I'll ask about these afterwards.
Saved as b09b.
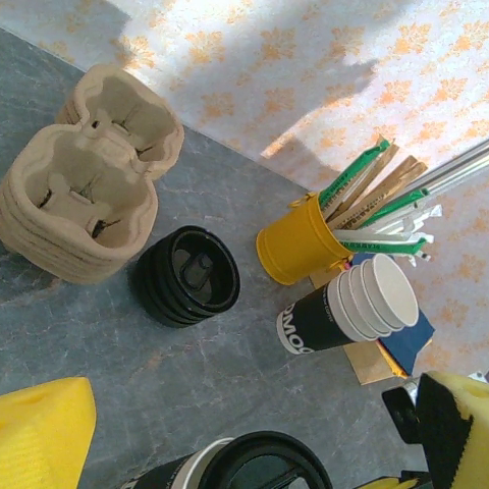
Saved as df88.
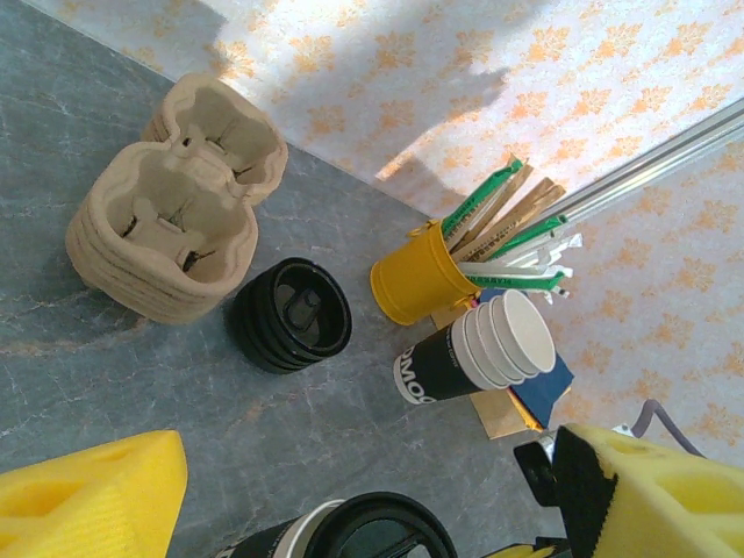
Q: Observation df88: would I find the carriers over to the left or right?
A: left
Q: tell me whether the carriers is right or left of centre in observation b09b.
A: left
